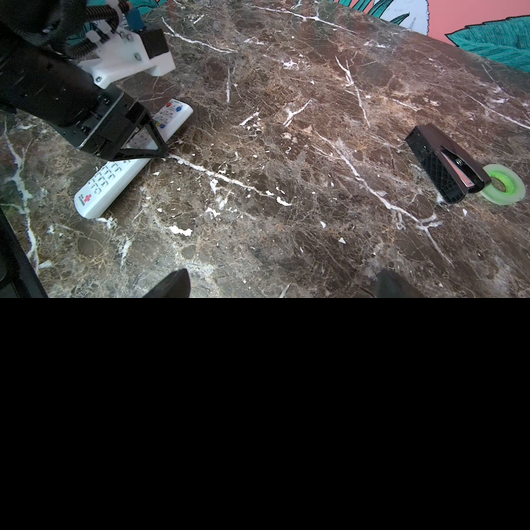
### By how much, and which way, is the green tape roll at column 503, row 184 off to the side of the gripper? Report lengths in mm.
right: 296 millimeters

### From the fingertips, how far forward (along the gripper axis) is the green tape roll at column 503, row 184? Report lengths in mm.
around 161 millimeters

